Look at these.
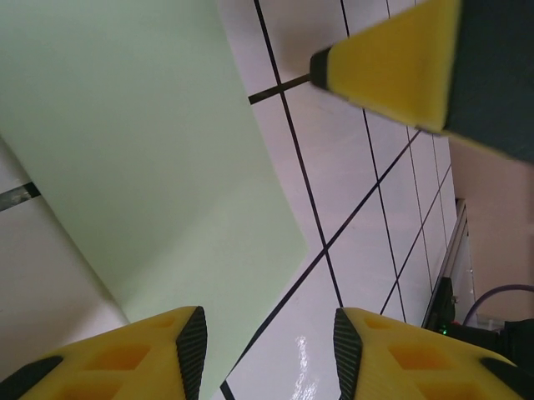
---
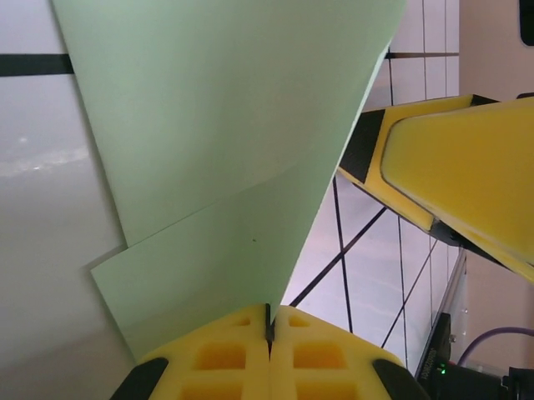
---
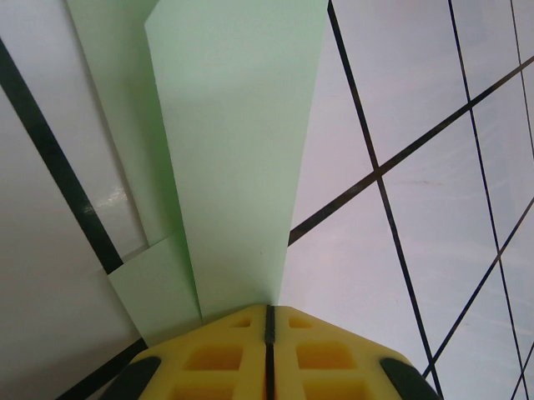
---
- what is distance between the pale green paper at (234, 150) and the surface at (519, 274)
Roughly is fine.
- 26 cm
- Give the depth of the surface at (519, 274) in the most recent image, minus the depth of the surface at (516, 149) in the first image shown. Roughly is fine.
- 15 cm
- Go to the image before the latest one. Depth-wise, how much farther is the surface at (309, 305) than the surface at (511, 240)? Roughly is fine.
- 9 cm
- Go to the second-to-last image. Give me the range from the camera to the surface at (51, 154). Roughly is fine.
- 7 cm
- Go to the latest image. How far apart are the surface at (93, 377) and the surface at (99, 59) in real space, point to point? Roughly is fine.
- 7 cm
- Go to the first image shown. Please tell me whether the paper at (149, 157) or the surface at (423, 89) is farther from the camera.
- the paper at (149, 157)
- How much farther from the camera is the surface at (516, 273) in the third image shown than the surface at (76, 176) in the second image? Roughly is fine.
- 16 cm
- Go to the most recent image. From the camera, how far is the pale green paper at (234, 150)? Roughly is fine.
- 8 cm
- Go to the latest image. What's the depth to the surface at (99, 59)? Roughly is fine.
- 7 cm
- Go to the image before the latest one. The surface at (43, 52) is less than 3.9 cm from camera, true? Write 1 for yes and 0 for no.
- 0
